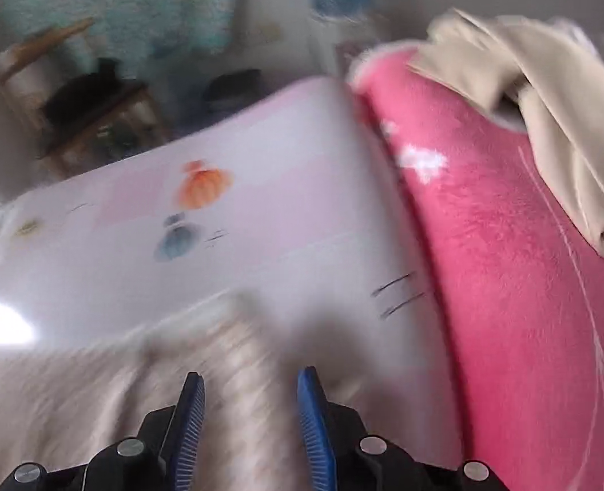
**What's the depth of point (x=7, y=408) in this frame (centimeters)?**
14.9 centimeters

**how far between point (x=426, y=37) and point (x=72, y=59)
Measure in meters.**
1.624 meters

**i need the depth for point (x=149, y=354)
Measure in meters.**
0.168 meters

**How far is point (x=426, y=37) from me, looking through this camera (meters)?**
1.392 meters

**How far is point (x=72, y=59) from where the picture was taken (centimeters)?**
120.0 centimeters

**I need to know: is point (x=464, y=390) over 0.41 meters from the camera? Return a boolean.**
False

